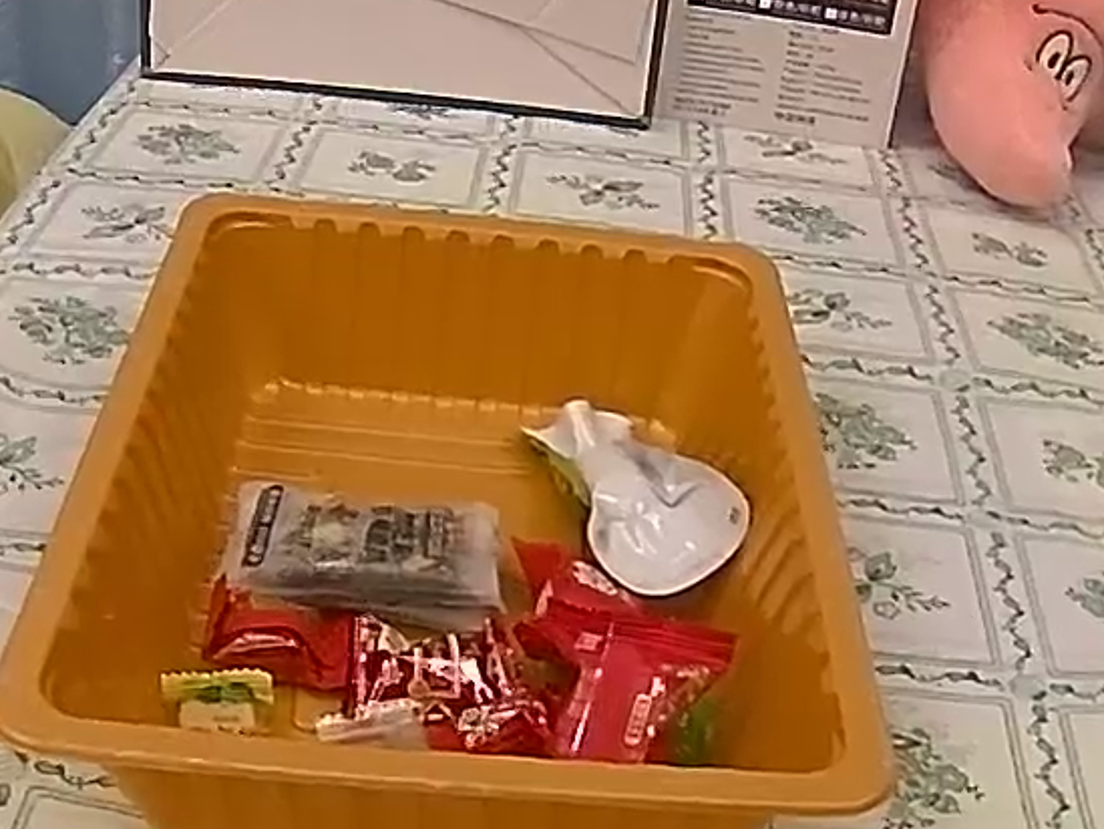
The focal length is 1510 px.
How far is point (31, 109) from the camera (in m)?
1.165
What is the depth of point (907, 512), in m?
0.533
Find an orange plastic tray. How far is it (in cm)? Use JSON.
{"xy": [105, 469], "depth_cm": 41.2}
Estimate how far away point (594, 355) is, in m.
0.552
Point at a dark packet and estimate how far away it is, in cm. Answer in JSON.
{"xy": [366, 546], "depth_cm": 45.8}
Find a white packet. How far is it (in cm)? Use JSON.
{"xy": [644, 504], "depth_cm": 46.7}
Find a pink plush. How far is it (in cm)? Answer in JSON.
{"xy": [1030, 39], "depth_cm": 74.1}
